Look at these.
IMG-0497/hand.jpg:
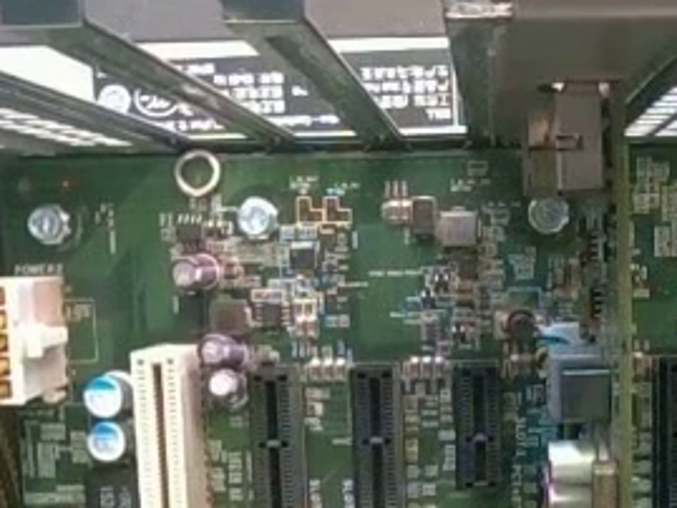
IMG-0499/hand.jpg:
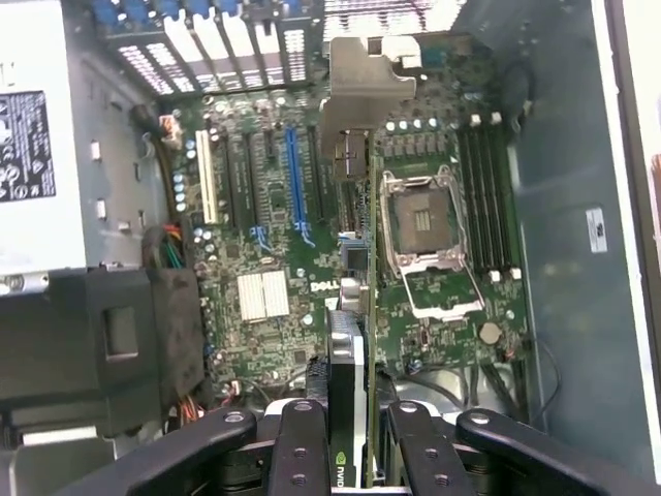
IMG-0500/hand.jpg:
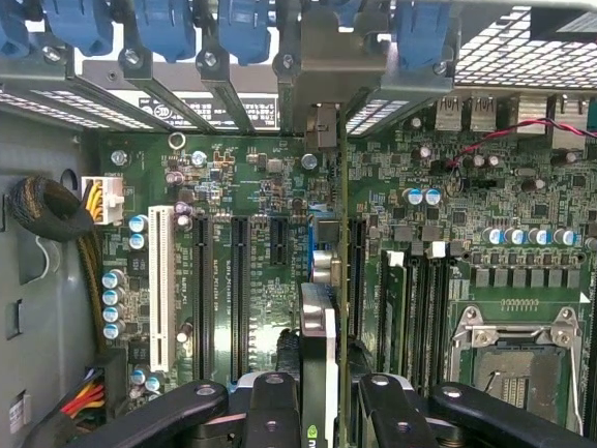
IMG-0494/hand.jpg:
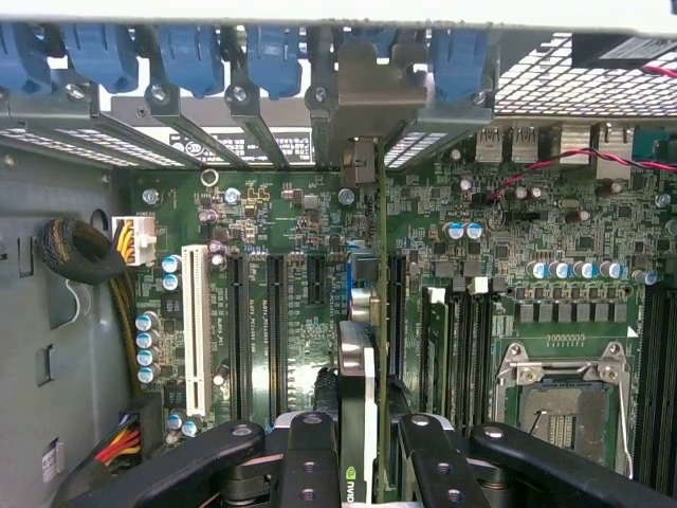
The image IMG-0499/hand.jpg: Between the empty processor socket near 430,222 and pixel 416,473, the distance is 13.0 inches.
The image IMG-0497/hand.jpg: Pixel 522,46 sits 4.1 inches from the camera.
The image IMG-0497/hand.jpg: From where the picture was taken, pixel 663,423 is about 7.6 inches away.
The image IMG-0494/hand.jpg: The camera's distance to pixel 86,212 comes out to 7.3 inches.
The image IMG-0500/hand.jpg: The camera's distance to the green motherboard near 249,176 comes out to 8.6 inches.
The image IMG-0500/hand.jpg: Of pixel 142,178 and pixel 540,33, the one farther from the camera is pixel 142,178.
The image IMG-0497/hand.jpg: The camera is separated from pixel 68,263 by 8.4 inches.
